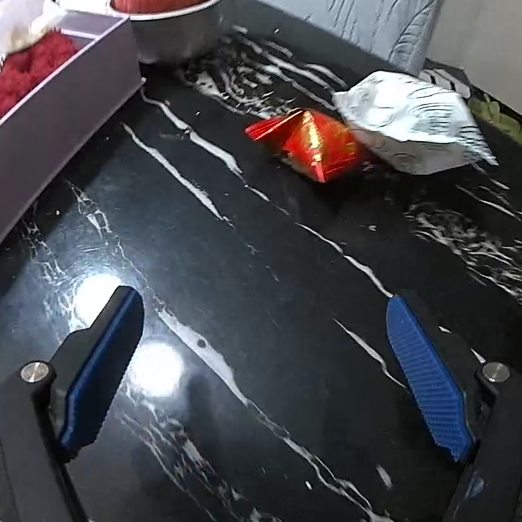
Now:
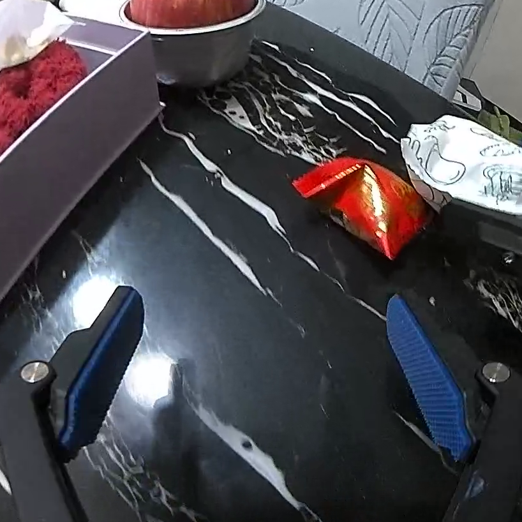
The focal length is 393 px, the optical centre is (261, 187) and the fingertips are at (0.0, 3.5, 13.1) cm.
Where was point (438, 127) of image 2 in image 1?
[369, 81]
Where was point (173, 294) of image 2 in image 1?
[151, 227]
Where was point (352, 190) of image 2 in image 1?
[295, 133]
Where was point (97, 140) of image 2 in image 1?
[87, 106]
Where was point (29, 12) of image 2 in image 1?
[30, 6]
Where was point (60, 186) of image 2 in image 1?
[56, 145]
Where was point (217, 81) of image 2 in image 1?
[190, 58]
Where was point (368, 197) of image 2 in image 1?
[306, 135]
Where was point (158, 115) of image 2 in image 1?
[140, 88]
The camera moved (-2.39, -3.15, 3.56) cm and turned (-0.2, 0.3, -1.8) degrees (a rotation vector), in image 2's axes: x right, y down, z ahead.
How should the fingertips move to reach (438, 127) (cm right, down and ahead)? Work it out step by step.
In image 1: (369, 81)
Lens distortion: too large to triangulate
Depth by eye ≈ 17.1 cm
Right of the camera ≈ 8.4 cm
Down from the camera ≈ -2.8 cm
From the fingertips = (right, down, depth) − fingertips = (8.4, -2.8, 17.1) − (0.0, 3.5, 13.1) = (8.4, -6.3, 4.0) cm
Between the fingers? no
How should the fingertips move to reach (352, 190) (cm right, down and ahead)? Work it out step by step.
In image 1: (295, 133)
Lens distortion: small
Corrected for the turn = (295, 133) rotated by (0.2, -0.3, 1.8) degrees = (295, 133)
Parallax in x = 295 − 352 = -57 px
Pixels from centre = 295 − 261 = 34 px
Depth = (focal length × move right − pixels from centre × move ahead) / parallax = (393 × (-2.39) − 34 × 3.56) / (-57) = (-939.27 − 121.04) / (-57) = -1060.31 / (-57) = 18.6 cm
Right of the camera = (x − centre x) × depth / focal length = (352 − 261) × 18.6 / 393 = 4.3 cm
Down from the camera = (y − centre y) × depth / focal length = (190 − 187) × 18.6 / 393 = 0.1 cm
From the fingertips = (right, down, depth) − fingertips = (4.3, 0.1, 18.6) − (0.0, 3.5, 13.1) = (4.3, -3.4, 5.5) cm
Between the fingers? no
